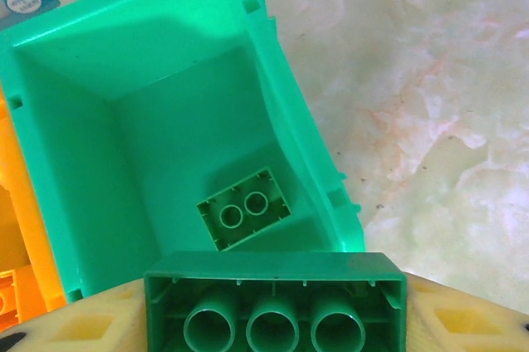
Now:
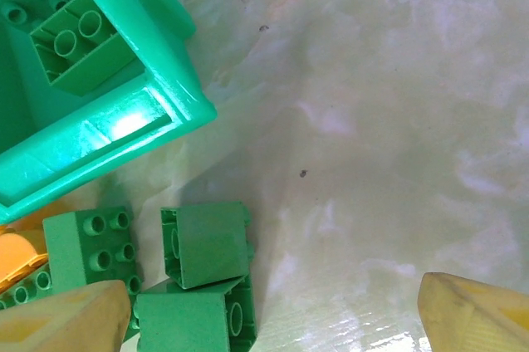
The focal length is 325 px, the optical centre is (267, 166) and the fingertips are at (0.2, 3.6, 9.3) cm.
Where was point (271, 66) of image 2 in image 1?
[385, 238]
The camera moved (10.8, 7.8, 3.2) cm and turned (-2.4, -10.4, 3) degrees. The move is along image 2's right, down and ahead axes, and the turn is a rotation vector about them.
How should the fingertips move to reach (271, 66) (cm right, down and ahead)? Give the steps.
Same point in image 1: (385, 238)
Lens distortion: small
Without the rotation = (385, 238) rotated by (2.4, 10.4, -3) degrees = (460, 221)
Parallax in x = 460 − 271 = 189 px
Pixels from centre = 460 − 267 = 193 px
Depth = (focal length × move right − pixels from centre × move ahead) / parallax = (325 × 10.8 − 193 × 3.2) / 189 = (3510 − 617.6) / 189 = 2892.4 / 189 = 15.3 cm
Right of the camera = (x − centre x) × depth / focal length = (271 − 267) × 15.3 / 325 = 0.2 cm
Down from the camera = (y − centre y) × depth / focal length = (66 − 166) × 15.3 / 325 = -4.7 cm
From the fingertips = (right, down, depth) − fingertips = (0.2, -4.7, 15.3) − (0.2, 3.6, 9.3) = (0.0, -8.3, 6.0) cm
If I closed now, would that point be between the fingertips? no
